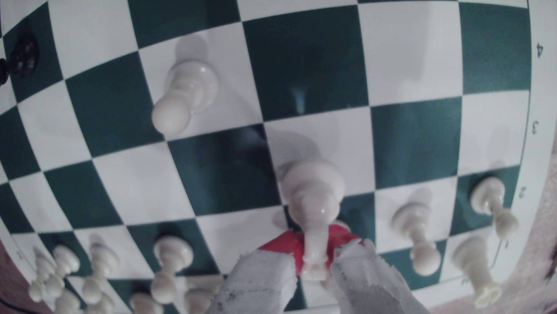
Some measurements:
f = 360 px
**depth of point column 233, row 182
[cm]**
Roughly 13.5 centimetres.

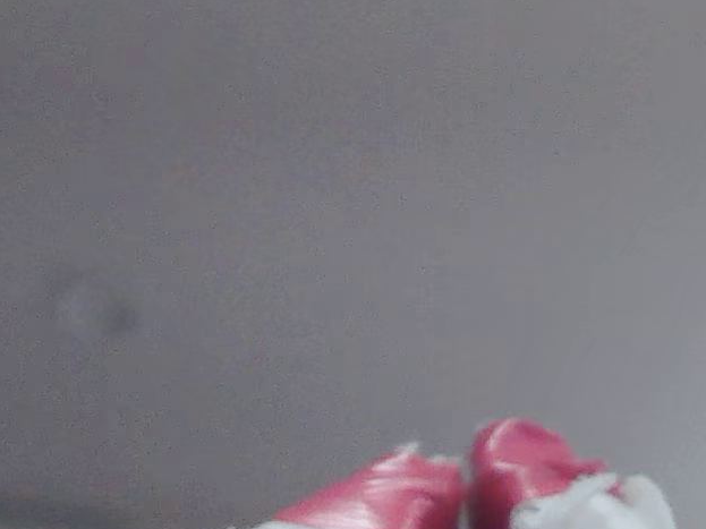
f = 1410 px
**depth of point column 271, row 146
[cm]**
Roughly 94.4 centimetres.

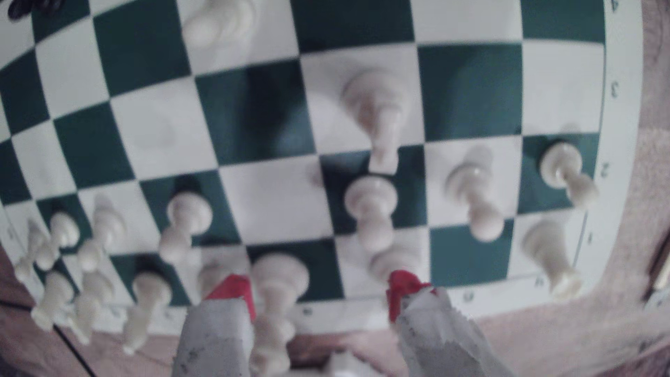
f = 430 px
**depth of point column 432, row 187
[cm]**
Roughly 15.7 centimetres.

